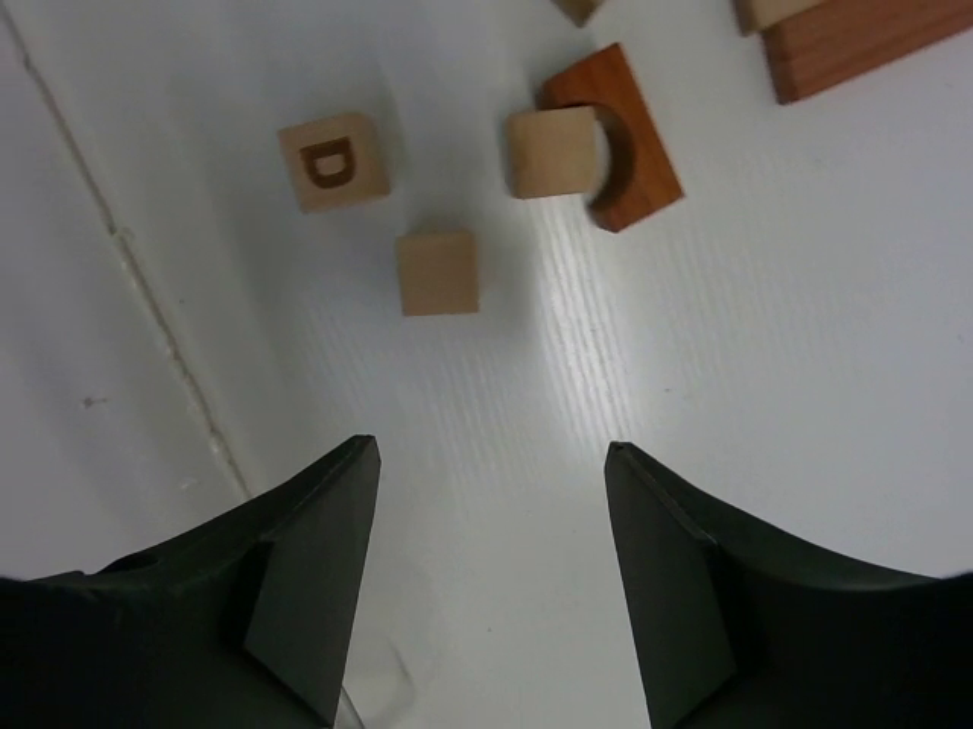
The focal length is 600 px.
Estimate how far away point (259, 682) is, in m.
0.080
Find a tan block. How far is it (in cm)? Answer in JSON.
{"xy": [332, 155], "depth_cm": 21.2}
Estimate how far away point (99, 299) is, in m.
0.246
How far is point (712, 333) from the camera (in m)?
0.266
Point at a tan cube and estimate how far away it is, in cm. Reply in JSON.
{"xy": [437, 261], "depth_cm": 22.4}
